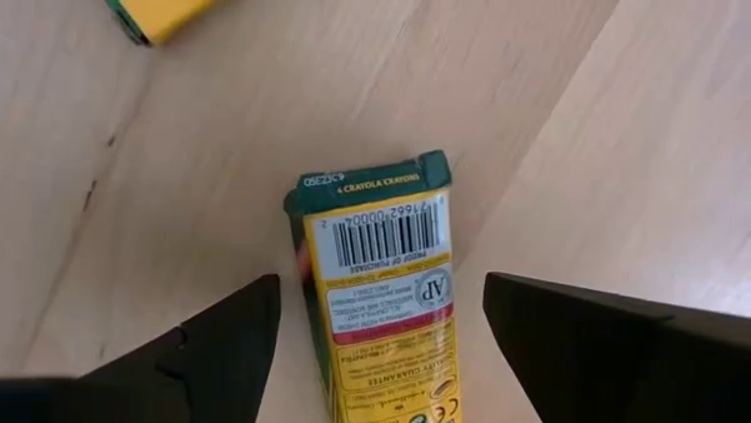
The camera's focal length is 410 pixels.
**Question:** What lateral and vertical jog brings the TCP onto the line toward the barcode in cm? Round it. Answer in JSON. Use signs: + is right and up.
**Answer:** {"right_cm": 0, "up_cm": 2}

